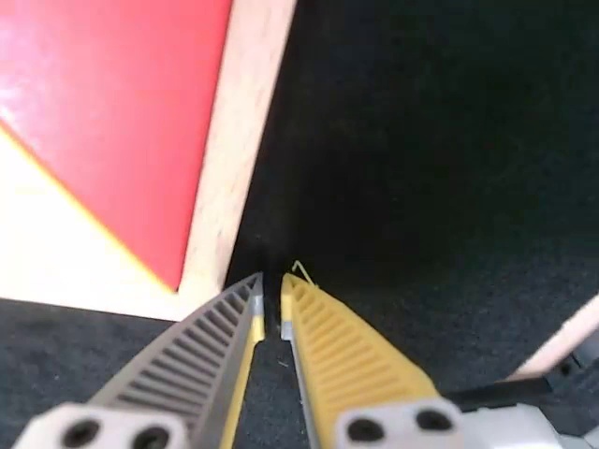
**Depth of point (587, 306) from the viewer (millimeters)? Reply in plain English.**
Point (587, 306) lies at roughly 131 mm from the camera.

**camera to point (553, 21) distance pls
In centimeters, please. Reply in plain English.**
Point (553, 21) is at a depth of 8.3 cm.

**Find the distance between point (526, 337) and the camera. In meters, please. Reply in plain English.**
The estimated depth of point (526, 337) from the camera is 0.136 m.

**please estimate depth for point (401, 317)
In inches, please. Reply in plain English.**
The estimated depth of point (401, 317) from the camera is 5.1 in.

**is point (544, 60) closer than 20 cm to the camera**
Yes.

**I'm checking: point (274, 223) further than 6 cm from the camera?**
Yes.

